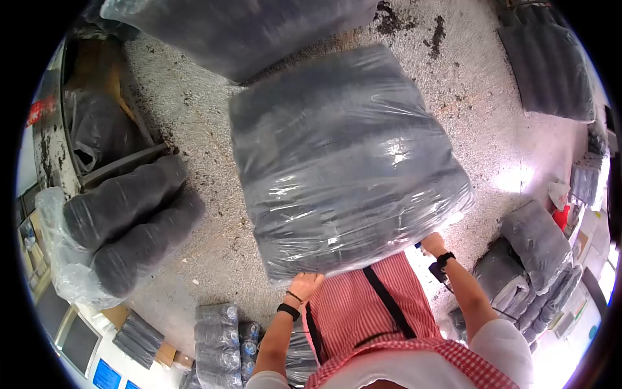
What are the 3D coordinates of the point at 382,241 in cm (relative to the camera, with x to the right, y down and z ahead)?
(17.3, 11.2, 53.1)

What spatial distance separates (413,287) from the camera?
1.747 ft

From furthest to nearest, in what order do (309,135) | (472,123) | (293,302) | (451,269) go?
(472,123), (309,135), (293,302), (451,269)

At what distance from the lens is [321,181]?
568mm

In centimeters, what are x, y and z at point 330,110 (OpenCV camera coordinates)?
(3.4, -29.0, 58.9)

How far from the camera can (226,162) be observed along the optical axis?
98.4cm

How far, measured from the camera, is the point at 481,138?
1013mm

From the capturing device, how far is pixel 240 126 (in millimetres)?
640

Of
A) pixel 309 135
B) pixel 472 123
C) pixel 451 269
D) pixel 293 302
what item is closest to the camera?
pixel 451 269

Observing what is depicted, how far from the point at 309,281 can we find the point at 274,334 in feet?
0.627

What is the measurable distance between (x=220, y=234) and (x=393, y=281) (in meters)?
1.069

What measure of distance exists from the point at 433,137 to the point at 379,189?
282 millimetres

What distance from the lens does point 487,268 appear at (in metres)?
1.528

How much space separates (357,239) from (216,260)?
1155 mm

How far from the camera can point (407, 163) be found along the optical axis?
0.545m

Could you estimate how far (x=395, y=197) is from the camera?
1.742 ft

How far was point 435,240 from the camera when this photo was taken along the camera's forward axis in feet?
1.714

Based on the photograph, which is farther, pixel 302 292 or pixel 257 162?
pixel 257 162

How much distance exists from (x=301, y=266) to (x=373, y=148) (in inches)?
15.90

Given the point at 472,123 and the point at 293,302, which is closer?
the point at 293,302

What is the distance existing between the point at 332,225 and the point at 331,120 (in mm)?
317

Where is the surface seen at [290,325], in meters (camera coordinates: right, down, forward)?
(-0.079, 0.324, 0.442)

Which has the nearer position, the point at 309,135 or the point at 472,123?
the point at 309,135
